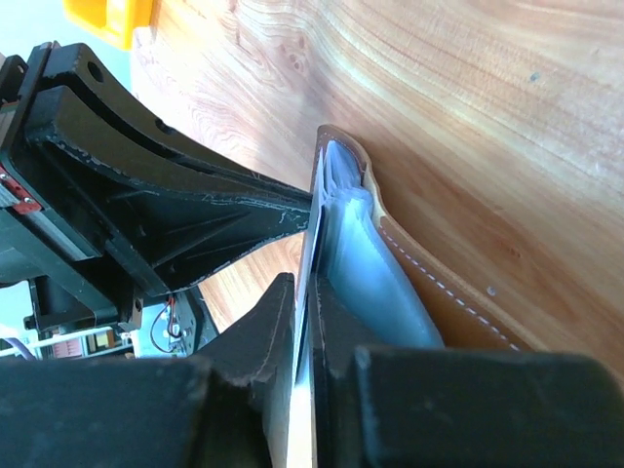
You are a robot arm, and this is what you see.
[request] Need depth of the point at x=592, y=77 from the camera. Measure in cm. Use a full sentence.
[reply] Looking through the camera, the point at x=592, y=77 is about 10 cm away.
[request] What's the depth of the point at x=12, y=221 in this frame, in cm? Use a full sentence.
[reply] The point at x=12, y=221 appears at a camera distance of 13 cm.
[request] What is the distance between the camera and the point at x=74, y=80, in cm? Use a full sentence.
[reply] The camera sees the point at x=74, y=80 at a depth of 13 cm.
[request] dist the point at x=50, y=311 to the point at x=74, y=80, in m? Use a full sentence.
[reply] Measured in 3D, the distance from the point at x=50, y=311 to the point at x=74, y=80 is 0.34 m.
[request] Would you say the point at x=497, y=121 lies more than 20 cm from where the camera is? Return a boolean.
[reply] False
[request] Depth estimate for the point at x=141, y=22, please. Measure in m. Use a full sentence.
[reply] The z-distance from the camera to the point at x=141, y=22 is 0.42 m.
